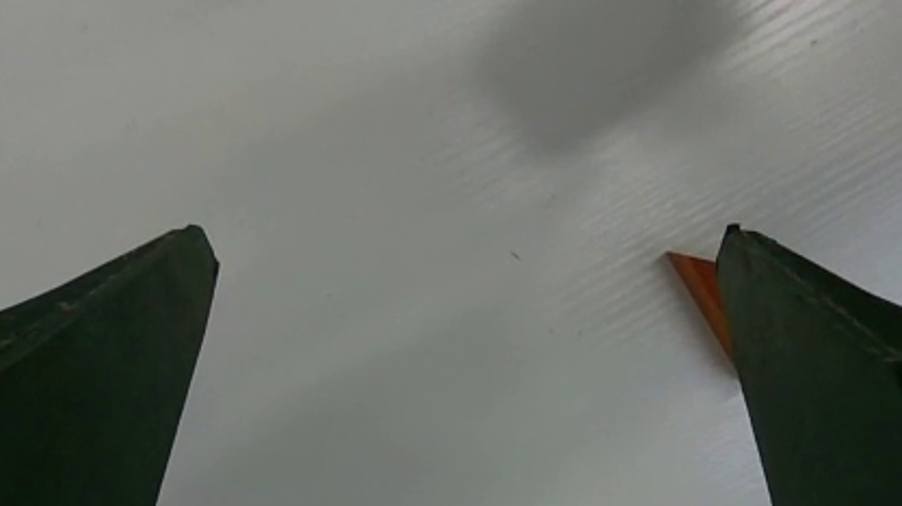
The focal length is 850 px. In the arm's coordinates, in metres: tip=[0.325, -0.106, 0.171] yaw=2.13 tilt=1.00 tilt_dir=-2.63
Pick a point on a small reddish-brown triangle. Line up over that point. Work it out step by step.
Small reddish-brown triangle: pixel (695, 271)
Where the gripper would land: (448, 251)
Gap right in the picture: about 0.090 m
Gap up in the picture: about -0.008 m
Picture right, in the arm's axes = (cos(yaw), sin(yaw)) = (cos(2.13), sin(2.13)) = (-0.531, 0.848)
Picture up, in the arm's axes = (-sin(yaw), cos(yaw)) = (-0.848, -0.531)
Move = gap right * picture right + gap up * picture up = 0.090 * (-0.531, 0.848) + (-0.008) * (-0.848, -0.531) = (-0.041, 0.081) m
Target = tip + move = (0.325, -0.106) + (-0.041, 0.081) = (0.284, -0.025) m
Length of the move = sqrt((-0.041)^2 + 0.081^2) = 0.091 m
Already lined up (within 0.02 m)? 0.091 >= 0.02, so no
